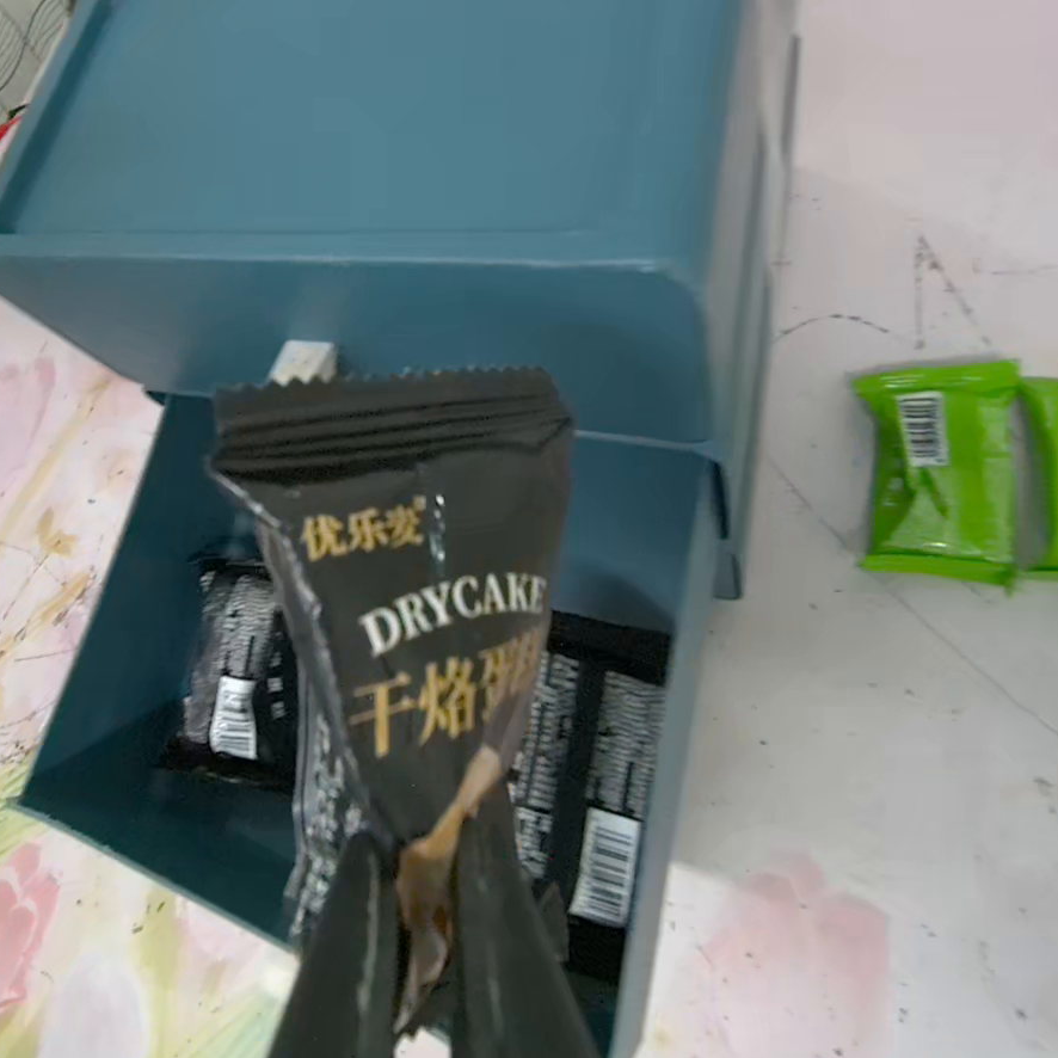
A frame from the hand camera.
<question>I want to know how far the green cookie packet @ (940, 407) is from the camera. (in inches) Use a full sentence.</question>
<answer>From where the picture was taken, the green cookie packet @ (940, 407) is about 11.7 in away.</answer>
